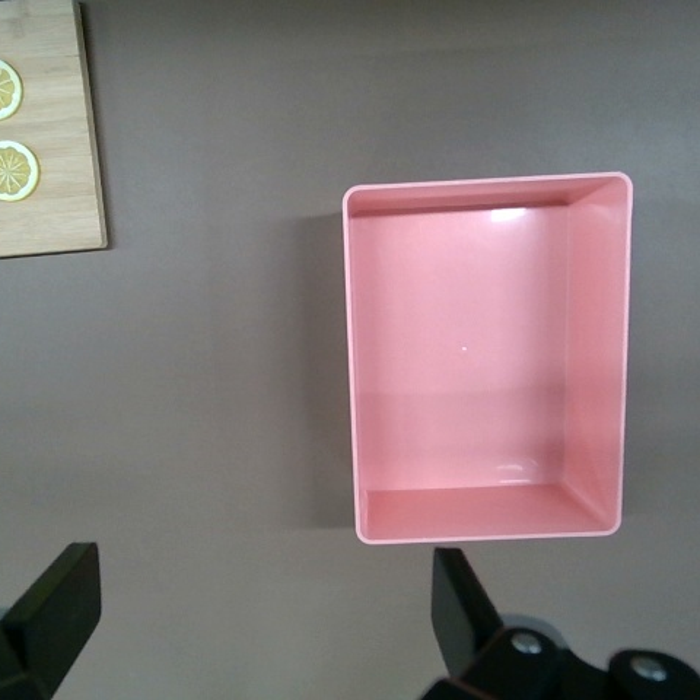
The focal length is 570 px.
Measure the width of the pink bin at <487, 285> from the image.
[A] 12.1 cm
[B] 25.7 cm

B

